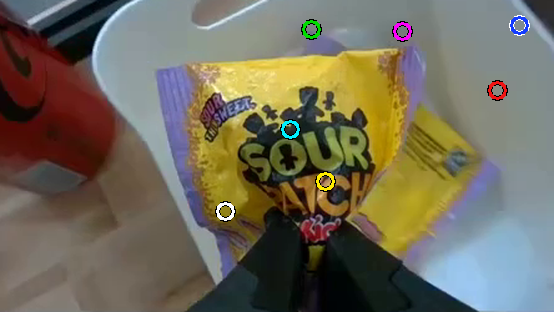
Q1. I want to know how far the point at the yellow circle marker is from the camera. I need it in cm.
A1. 9.6 cm

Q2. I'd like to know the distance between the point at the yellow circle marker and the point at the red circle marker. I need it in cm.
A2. 10.7 cm

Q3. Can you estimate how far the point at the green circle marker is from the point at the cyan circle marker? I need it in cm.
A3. 12.3 cm

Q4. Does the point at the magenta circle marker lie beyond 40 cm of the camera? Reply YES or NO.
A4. NO

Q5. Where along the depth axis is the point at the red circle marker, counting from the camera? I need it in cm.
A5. 16.3 cm

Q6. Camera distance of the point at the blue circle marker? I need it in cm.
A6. 13.8 cm

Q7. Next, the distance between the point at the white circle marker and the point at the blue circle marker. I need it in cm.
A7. 11.7 cm

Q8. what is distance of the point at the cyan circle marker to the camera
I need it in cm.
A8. 9.9 cm

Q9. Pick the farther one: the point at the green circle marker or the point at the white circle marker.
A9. the point at the green circle marker

